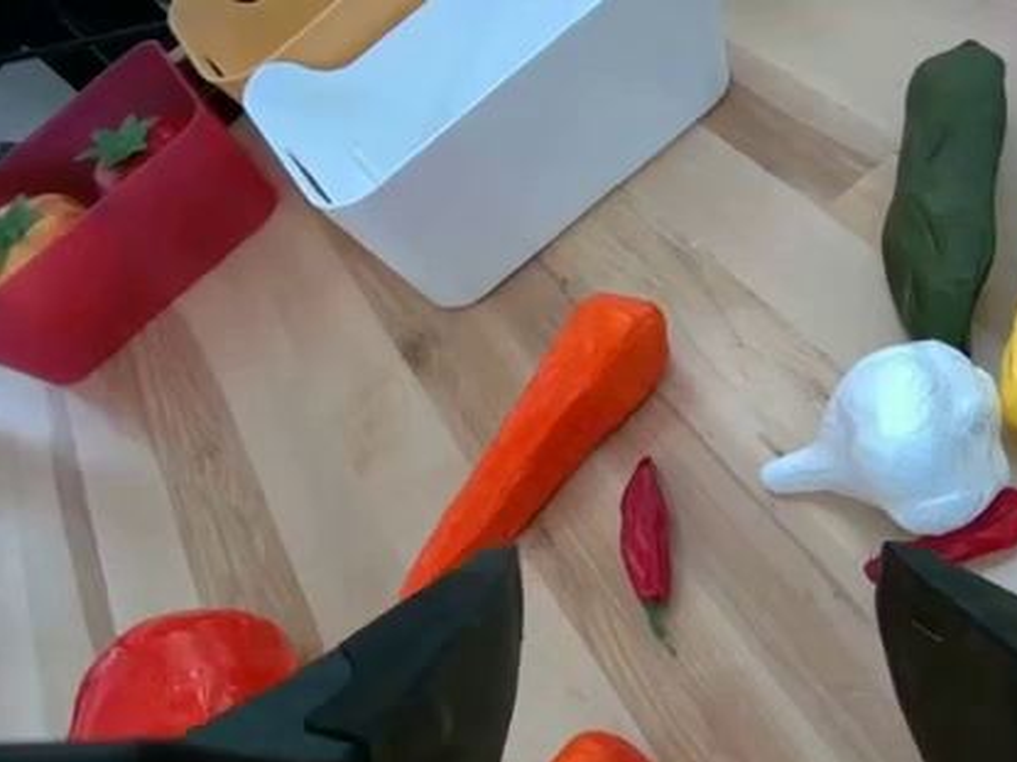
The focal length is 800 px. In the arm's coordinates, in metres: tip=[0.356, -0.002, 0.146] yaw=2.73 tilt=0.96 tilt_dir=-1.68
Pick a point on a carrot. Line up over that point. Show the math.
Carrot: pixel (604, 363)
Going straight down, the gripper lands at: (863, 757)
Error right in the image ≈ -0.067 m
Error up in the image ≈ 0.133 m
Image right, in the arm's axes = (cos(yaw), sin(yaw)) = (cos(2.73), sin(2.73)) = (-0.916, 0.400)
Image up, in the arm's axes = (-sin(yaw), cos(yaw)) = (-0.400, -0.916)
Move = error right * image right + error up * image up = -0.067 * (-0.916, 0.400) + 0.133 * (-0.400, -0.916) = (0.008, -0.149) m
New position = tip + move = (0.356, -0.002) + (0.008, -0.149) = (0.364, -0.151) m
Distance to move = sqrt(0.008^2 + (-0.149)^2) = 0.149 m
Lined up to begin with (within 0.02 m)? 0.149 >= 0.02, so no
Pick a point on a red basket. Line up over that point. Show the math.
Red basket: pixel (162, 229)
Going straight down, the gripper lands at: (863, 757)
Error right in the image ≈ -0.324 m
Error up in the image ≈ 0.283 m
Image right, in the arm's axes = (cos(yaw), sin(yaw)) = (cos(2.73), sin(2.73)) = (-0.916, 0.400)
Image up, in the arm's axes = (-sin(yaw), cos(yaw)) = (-0.400, -0.916)
Move = error right * image right + error up * image up = -0.324 * (-0.916, 0.400) + 0.283 * (-0.400, -0.916) = (0.184, -0.389) m
New position = tip + move = (0.356, -0.002) + (0.184, -0.389) = (0.540, -0.391) m
Distance to move = sqrt(0.184^2 + (-0.389)^2) = 0.430 m
Lined up to begin with (within 0.02 m)? 0.430 >= 0.02, so no
